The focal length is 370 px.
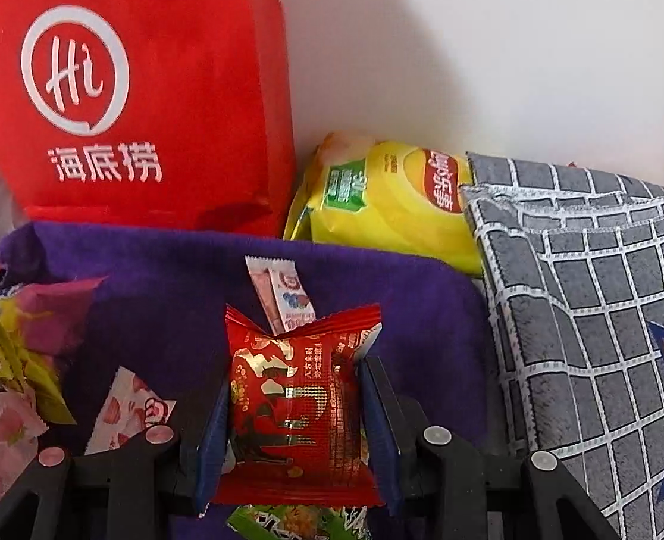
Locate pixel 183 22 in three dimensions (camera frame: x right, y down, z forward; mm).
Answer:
(-64, -112, 128)

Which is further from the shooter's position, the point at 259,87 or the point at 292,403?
the point at 259,87

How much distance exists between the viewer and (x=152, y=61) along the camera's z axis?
14.3 centimetres

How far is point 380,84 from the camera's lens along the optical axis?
0.27 metres

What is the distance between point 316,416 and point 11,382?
14.9 centimetres

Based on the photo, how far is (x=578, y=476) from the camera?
0.406 feet

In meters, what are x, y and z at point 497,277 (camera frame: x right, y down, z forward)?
(0.089, 0.004, 0.183)

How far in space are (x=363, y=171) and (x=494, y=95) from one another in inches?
5.50

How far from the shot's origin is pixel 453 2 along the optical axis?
20.8 cm

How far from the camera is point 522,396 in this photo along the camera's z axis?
0.15 meters

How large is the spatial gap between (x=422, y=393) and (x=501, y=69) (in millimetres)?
252

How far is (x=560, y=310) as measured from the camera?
196mm

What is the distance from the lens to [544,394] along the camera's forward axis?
5.73 inches

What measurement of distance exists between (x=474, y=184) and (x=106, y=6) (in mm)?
249

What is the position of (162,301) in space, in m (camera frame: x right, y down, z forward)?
(-0.113, 0.021, 0.227)

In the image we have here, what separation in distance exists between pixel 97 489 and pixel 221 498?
4.2 cm

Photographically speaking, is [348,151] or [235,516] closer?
[235,516]

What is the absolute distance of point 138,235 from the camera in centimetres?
22.5

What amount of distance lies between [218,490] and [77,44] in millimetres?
213

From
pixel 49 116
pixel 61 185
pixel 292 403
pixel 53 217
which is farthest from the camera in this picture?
pixel 53 217

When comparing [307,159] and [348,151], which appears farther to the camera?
[307,159]

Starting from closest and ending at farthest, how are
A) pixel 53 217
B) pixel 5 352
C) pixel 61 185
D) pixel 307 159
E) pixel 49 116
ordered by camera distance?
1. pixel 5 352
2. pixel 49 116
3. pixel 61 185
4. pixel 53 217
5. pixel 307 159

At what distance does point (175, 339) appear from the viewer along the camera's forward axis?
8.34 inches
